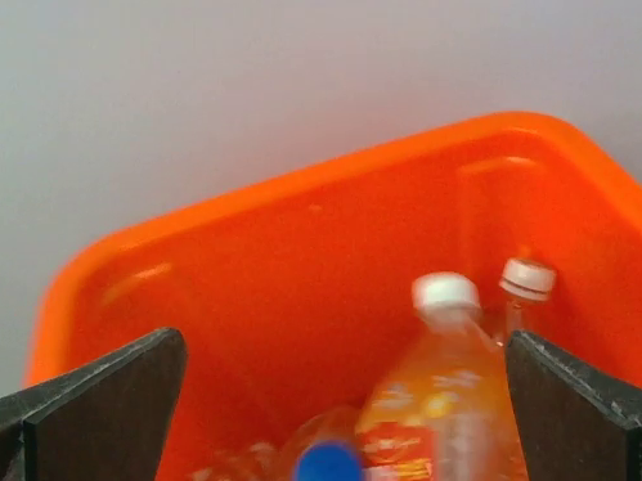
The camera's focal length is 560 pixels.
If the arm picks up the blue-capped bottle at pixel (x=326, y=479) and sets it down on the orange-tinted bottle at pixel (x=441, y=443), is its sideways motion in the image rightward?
Yes.
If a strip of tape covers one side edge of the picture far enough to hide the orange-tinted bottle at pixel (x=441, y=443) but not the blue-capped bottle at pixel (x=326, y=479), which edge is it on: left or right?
Right.
